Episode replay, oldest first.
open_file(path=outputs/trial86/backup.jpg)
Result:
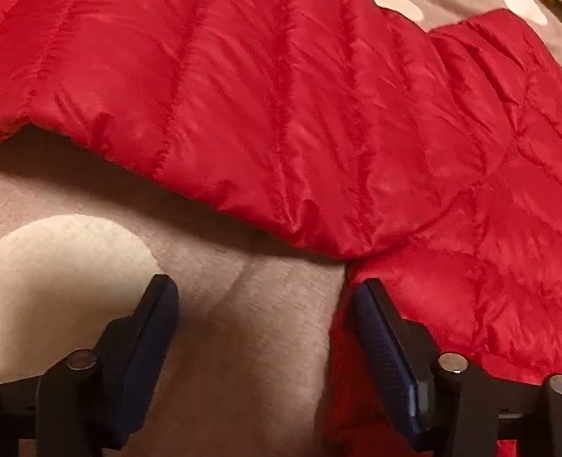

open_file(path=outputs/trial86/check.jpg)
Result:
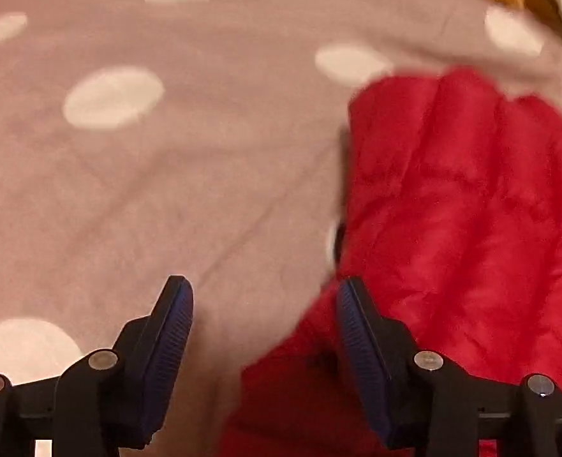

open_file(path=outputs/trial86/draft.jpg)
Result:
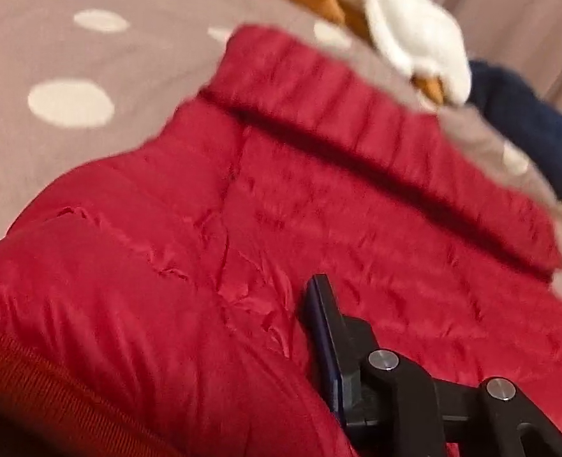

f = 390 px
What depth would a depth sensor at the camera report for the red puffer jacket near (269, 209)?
237 mm
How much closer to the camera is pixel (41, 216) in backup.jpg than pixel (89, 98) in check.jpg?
124 mm
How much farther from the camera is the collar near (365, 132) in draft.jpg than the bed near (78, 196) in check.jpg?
134 mm
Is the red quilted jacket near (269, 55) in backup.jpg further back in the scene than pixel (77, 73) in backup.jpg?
yes
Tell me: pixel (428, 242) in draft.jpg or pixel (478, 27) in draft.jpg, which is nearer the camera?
pixel (428, 242) in draft.jpg
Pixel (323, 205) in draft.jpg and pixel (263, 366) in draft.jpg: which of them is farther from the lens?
pixel (323, 205) in draft.jpg
